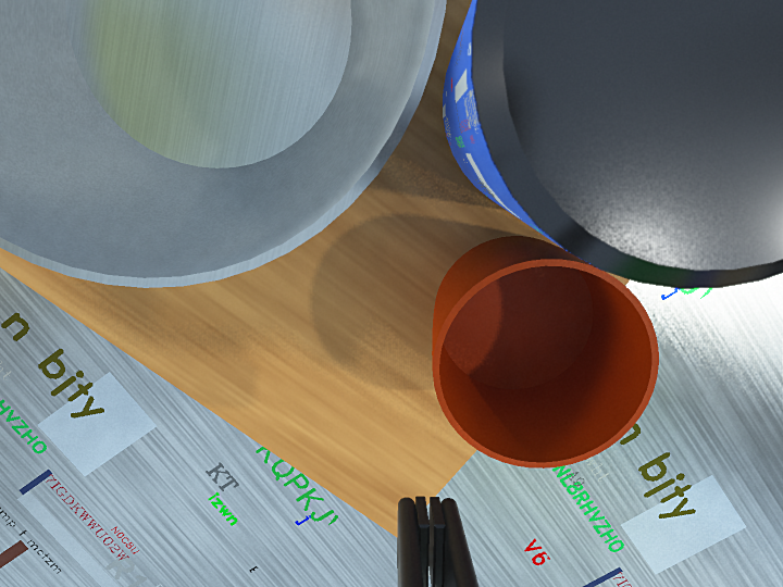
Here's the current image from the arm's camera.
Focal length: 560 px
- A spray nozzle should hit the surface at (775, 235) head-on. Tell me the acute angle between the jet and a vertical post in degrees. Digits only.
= 0
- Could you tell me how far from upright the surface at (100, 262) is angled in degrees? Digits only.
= 7
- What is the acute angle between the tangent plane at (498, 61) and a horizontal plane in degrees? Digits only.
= 42
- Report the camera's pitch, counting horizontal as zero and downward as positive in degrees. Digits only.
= 75
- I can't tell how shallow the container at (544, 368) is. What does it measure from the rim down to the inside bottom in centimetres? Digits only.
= 4.7
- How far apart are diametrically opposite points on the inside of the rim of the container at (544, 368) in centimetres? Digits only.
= 5.7
